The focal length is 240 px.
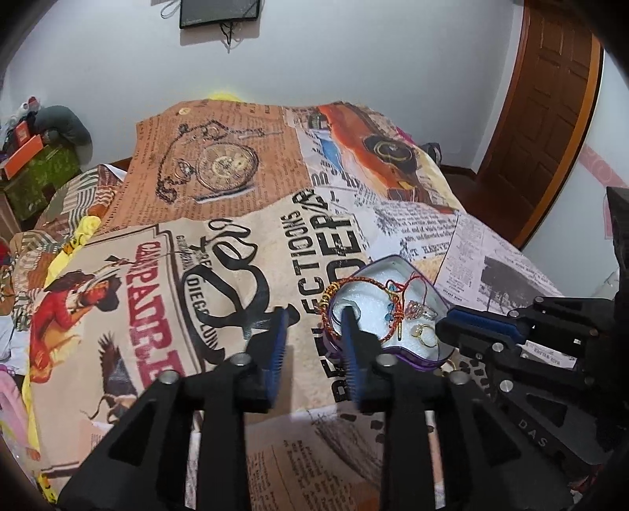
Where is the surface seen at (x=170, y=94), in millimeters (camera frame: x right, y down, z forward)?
(-778, -851, 907)

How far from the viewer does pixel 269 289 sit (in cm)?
19.3

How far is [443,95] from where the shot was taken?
1240 millimetres

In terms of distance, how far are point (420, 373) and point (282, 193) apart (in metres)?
0.374

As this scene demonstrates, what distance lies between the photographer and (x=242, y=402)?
0.205 feet

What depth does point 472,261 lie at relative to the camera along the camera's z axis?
0.820 ft

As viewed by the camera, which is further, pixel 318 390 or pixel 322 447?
pixel 318 390

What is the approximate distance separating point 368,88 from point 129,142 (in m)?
1.467

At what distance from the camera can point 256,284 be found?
195 mm

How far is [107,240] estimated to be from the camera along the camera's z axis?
0.923 feet

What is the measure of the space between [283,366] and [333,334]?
1.63 inches

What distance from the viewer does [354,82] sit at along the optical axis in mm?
1129

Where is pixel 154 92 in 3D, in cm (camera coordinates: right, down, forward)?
(-86.1, -86.3, 85.8)

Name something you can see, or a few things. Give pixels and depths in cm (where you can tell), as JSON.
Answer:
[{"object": "bedspread", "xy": [220, 283], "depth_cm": 21.9}, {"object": "wooden door", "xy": [550, 98]}]

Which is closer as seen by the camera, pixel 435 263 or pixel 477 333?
pixel 477 333

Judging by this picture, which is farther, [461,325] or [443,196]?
[443,196]

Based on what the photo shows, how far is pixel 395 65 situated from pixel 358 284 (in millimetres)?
1516

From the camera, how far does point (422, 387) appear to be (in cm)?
6.5
